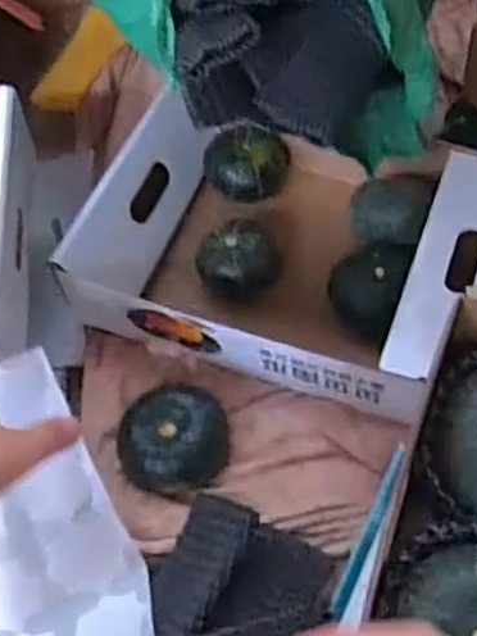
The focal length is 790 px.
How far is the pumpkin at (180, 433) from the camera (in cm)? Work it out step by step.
Edge pixels: (174, 383), (174, 499)
Actual size ≈ 9.6 cm
Size in pixels = 499 - 383 = 116 px
Distance from the camera = focal length · actual size / size in pixels = 790 · 9.6 / 116 = 65.4 cm
